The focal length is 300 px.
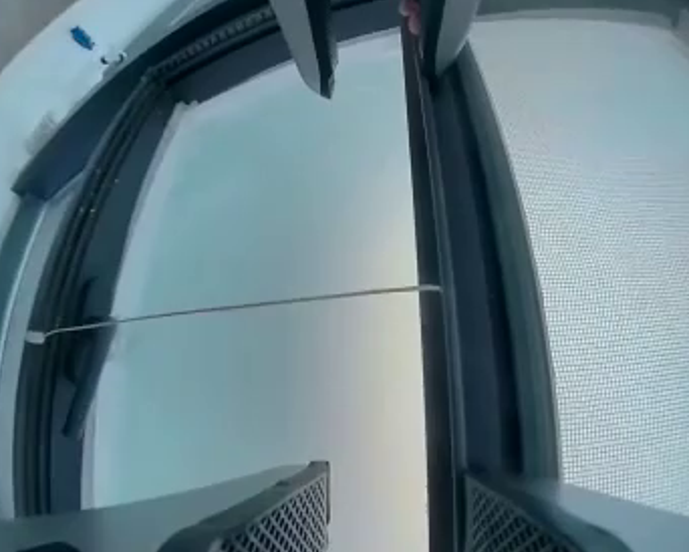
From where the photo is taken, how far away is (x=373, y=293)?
0.220 metres

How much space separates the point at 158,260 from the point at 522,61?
0.459 meters

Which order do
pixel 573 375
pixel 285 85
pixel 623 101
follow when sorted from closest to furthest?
pixel 573 375, pixel 623 101, pixel 285 85

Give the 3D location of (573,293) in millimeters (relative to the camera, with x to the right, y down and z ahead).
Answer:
(156, 8, 173)

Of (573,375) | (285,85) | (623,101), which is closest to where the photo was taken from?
(573,375)

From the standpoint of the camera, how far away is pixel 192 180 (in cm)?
35.7

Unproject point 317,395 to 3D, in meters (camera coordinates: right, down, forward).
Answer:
(-0.021, 0.084, 0.205)

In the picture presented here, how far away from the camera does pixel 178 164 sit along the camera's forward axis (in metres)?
0.388

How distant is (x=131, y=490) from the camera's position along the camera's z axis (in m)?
0.232

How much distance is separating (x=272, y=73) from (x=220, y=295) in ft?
1.122

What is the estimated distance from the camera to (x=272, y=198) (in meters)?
0.294

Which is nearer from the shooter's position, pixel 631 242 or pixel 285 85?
pixel 631 242

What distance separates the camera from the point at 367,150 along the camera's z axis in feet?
0.920

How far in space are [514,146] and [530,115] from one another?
0.047 m

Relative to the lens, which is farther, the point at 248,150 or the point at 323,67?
the point at 248,150

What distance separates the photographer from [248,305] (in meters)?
0.255

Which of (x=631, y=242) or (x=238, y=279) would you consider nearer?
(x=631, y=242)

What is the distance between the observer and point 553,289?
17.9 centimetres

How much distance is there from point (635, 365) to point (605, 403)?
3.5 centimetres

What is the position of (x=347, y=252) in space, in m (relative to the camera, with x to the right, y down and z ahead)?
(0.002, -0.018, 0.242)

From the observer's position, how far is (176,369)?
0.260 meters

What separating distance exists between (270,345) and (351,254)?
9.4cm

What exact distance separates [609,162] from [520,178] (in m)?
0.087
